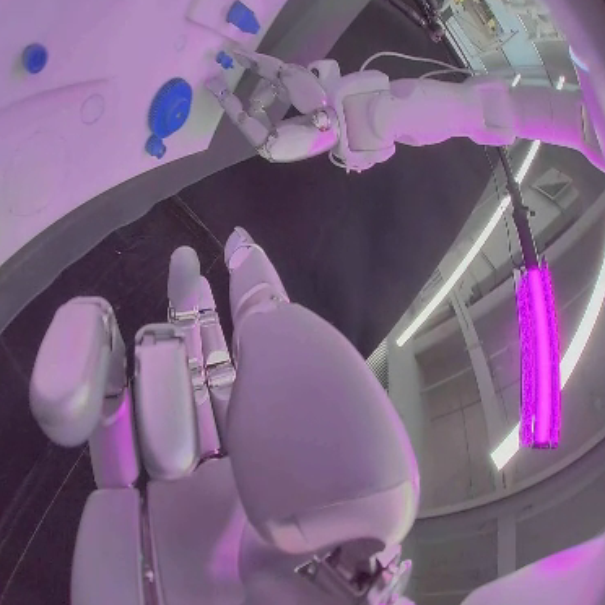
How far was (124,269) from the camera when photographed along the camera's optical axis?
0.637 metres

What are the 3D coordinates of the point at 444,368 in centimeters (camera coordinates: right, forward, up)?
(230.1, 313.4, -77.9)

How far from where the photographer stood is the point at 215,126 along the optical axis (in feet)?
1.061

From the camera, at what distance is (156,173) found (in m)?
0.259

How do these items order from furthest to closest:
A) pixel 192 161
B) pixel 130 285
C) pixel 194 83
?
pixel 130 285 > pixel 192 161 > pixel 194 83

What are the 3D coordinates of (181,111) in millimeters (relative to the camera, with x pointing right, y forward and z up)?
(-127, 192, 178)

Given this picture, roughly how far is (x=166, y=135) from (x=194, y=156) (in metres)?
0.147

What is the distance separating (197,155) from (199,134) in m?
0.051

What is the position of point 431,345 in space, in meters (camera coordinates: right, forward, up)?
(2.211, 3.443, -0.537)

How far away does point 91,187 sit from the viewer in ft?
0.501

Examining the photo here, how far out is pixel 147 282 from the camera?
0.693 m

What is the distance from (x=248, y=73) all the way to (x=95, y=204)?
27.7cm

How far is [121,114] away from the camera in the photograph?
0.445ft

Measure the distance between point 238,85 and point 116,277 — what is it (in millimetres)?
679

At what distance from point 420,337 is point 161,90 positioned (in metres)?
4.163

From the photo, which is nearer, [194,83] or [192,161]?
[194,83]

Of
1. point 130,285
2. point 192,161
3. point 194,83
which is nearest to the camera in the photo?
point 194,83

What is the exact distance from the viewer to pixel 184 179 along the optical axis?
35.7cm

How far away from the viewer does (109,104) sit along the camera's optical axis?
0.116m

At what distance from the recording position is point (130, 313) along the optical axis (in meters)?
0.615

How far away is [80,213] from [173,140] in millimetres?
150

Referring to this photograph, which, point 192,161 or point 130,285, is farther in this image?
point 130,285
